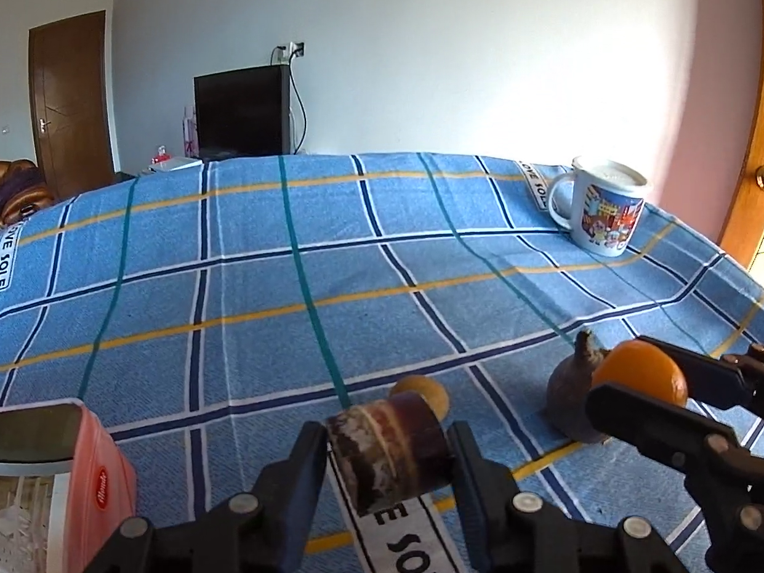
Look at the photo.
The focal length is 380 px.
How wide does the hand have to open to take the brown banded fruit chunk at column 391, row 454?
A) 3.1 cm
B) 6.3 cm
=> A
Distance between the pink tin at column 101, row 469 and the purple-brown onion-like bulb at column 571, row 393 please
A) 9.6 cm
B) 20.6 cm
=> B
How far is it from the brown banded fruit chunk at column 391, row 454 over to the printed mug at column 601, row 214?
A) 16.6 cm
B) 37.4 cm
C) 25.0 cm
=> B
